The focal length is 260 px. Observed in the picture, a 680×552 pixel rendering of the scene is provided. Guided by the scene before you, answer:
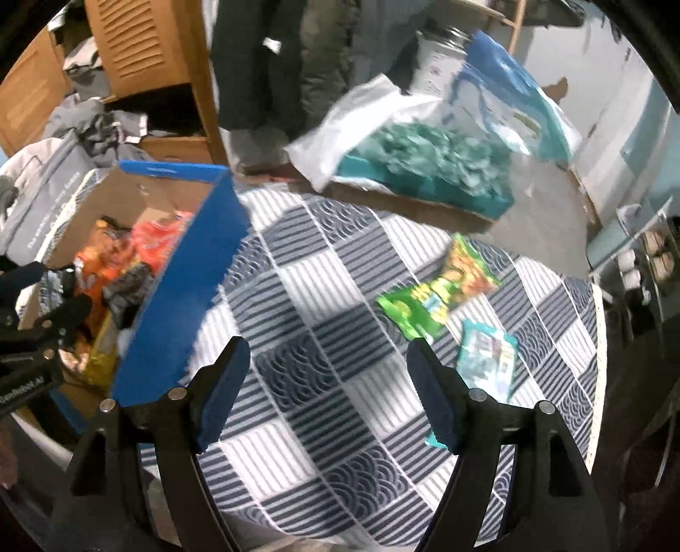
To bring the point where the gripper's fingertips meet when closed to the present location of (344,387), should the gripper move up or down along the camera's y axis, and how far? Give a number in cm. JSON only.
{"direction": "down", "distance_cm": 8.3}

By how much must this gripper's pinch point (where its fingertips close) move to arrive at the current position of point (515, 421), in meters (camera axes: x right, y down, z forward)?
(0.059, 0.011, -0.070)

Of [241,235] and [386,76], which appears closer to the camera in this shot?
[241,235]

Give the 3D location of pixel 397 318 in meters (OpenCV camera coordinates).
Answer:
(0.075, 0.049, 0.284)

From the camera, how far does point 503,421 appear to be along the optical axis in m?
0.060

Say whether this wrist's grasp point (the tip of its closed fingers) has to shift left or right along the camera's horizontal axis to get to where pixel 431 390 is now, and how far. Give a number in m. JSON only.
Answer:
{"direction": "right", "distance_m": 0.036}

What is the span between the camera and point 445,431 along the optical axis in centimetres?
6.7

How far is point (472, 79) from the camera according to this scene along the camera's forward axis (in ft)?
0.899

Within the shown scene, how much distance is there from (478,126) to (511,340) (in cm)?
33.9

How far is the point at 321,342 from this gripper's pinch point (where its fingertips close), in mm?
153

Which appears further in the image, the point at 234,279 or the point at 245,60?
the point at 245,60

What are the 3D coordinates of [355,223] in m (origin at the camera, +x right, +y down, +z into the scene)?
(0.034, -0.065, 0.332)

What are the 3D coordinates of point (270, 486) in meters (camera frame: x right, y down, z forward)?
(-0.059, 0.213, 0.196)

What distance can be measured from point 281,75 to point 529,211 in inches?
40.61

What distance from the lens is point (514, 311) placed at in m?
0.299

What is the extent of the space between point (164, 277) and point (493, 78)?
1.566 feet

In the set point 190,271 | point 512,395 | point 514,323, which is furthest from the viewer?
point 514,323

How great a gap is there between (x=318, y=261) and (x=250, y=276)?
83mm

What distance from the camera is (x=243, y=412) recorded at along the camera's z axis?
0.230m

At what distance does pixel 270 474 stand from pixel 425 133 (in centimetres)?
51.4

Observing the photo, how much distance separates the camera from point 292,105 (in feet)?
1.476

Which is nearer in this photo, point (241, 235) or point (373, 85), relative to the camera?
point (241, 235)

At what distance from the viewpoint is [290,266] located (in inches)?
11.96

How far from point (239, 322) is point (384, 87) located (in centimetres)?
44.2

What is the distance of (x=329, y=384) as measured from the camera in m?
0.260

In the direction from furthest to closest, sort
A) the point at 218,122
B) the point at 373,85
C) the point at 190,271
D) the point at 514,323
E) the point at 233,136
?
the point at 233,136, the point at 218,122, the point at 373,85, the point at 514,323, the point at 190,271

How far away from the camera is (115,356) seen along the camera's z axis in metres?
0.209
